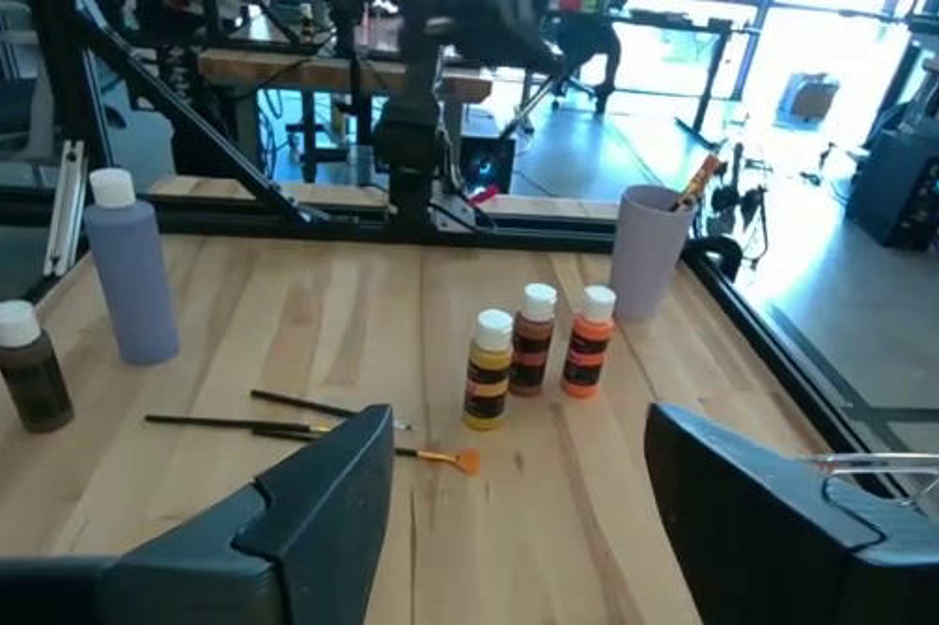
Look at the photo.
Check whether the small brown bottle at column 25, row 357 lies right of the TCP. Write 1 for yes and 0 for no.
0
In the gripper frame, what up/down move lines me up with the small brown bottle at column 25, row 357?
11 centimeters down
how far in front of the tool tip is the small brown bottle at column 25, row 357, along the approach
28 centimeters
